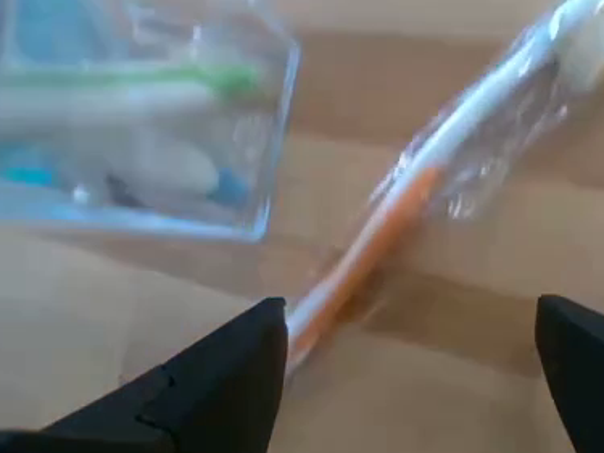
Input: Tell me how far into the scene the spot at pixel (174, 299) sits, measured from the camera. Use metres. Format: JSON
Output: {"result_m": 0.145}
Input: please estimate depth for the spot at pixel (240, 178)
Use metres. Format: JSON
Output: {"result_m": 0.138}
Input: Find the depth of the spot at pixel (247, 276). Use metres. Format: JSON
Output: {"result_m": 0.137}
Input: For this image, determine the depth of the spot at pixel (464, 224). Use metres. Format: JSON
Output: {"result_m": 0.116}
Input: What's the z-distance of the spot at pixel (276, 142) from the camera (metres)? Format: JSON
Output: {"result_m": 0.137}
